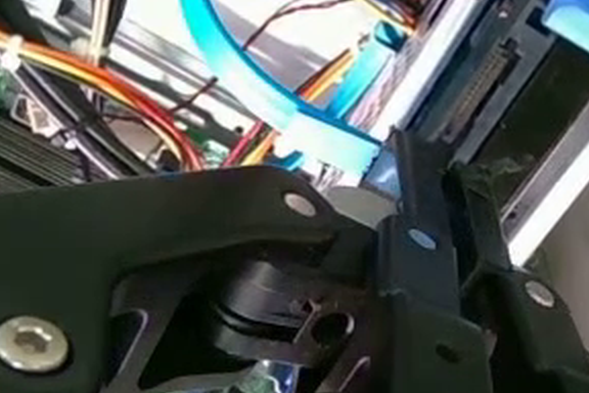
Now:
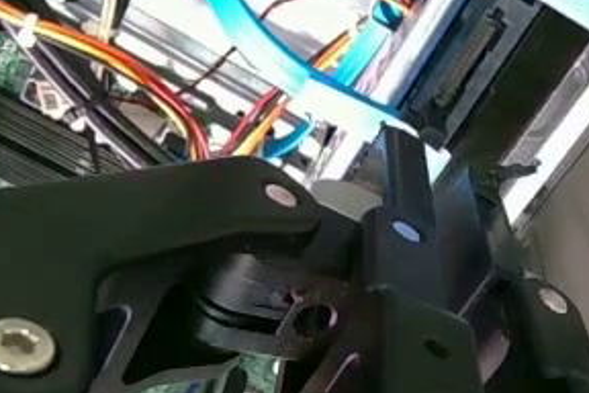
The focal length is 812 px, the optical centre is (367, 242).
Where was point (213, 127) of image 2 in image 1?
[211, 144]
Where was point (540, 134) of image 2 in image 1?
[554, 169]
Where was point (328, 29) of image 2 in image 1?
[329, 42]
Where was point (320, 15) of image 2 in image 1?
[320, 28]
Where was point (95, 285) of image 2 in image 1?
on the gripper
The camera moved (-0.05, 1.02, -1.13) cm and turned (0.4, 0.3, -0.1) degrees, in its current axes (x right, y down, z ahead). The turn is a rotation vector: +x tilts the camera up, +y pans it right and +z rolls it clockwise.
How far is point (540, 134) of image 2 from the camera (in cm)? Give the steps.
Match in image 1: (554, 169)
Lens distortion: small
With the camera's turn undone = (554, 169) rotated by (-0.4, -0.3, 0.1) degrees = (550, 175)
Parallax in y = 175 - 134 = 41 px
Pixels from centre = 175 - 242 = -67 px
Depth = (focal length * move down - pixels from centre * move ahead) / parallax = (812 * 1.02 - (-67) * (-1.13)) / 41 = (828.24 - 75.71) / 41 = 752.53 / 41 = 18.4 cm
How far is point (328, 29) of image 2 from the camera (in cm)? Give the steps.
Match in image 1: (329, 42)
Lens distortion: small
With the camera's turn undone = (329, 42) rotated by (-0.4, -0.3, 0.1) degrees = (325, 48)
Parallax in y = 48 - 29 = 19 px
Pixels from centre = 48 - 242 = -194 px
Depth = (focal length * move down - pixels from centre * move ahead) / parallax = (812 * 1.02 - (-194) * (-1.13)) / 19 = (828.24 - 219.22) / 19 = 609.02 / 19 = 32.1 cm
